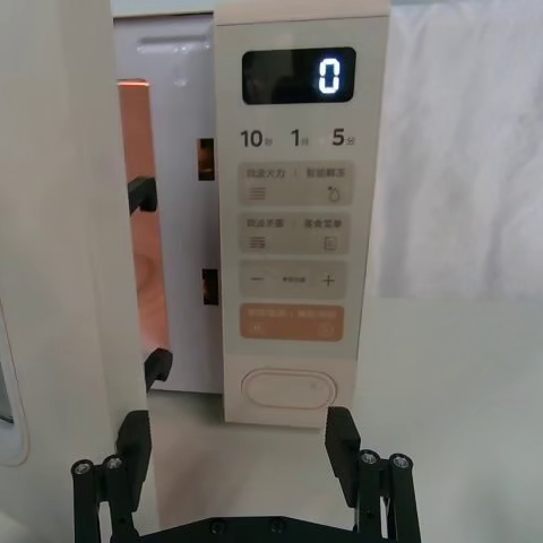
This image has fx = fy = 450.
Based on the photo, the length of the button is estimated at 58 mm.
